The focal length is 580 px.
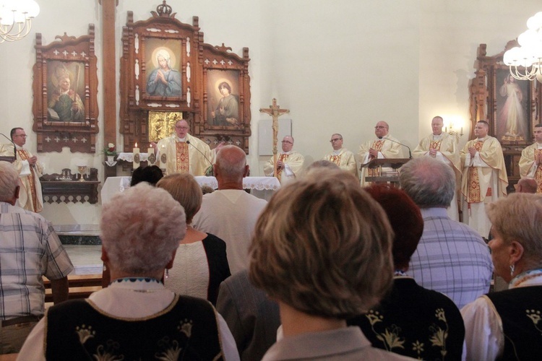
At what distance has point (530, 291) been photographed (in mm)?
1949

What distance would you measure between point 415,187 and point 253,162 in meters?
9.88

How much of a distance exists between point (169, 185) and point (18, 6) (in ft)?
24.6

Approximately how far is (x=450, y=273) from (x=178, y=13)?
10841mm

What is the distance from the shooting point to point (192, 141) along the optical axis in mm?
10430

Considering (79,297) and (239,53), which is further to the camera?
(239,53)

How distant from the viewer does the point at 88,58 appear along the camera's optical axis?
11.4 m

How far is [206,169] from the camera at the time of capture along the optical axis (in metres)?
10.4

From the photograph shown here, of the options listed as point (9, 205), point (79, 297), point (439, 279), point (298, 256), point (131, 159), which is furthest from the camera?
point (131, 159)

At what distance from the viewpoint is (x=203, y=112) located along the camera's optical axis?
1207 centimetres

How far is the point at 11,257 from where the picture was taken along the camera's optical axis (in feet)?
9.15

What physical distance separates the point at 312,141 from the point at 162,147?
11.9ft

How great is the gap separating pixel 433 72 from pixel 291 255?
38.4ft

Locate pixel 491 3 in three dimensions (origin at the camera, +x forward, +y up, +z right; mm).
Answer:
(12555, 3830, 4769)

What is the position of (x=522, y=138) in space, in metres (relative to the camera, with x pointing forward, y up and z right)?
(12.44, 0.89, 5.41)

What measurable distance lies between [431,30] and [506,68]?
1.85 m

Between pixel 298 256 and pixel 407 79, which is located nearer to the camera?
pixel 298 256

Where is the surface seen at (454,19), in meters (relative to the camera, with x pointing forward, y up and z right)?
(12.37, 3.43, 3.91)

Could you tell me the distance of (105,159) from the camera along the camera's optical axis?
1134 centimetres

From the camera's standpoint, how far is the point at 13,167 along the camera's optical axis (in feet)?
10.2

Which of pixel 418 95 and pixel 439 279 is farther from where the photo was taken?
pixel 418 95

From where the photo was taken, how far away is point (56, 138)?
37.2 ft

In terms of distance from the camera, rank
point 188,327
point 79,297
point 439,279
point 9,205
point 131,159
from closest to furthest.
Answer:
point 188,327, point 439,279, point 9,205, point 79,297, point 131,159
